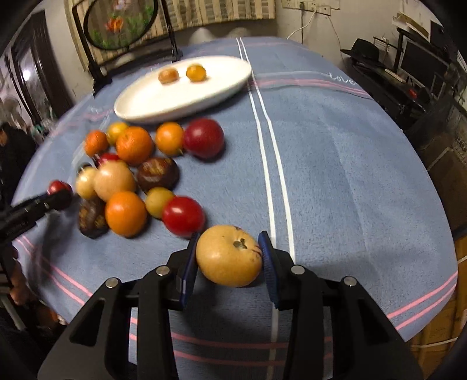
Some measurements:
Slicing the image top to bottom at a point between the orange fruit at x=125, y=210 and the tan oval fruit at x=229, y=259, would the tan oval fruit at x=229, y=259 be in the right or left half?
right

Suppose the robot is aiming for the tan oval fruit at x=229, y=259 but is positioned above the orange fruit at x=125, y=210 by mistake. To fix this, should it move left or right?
right

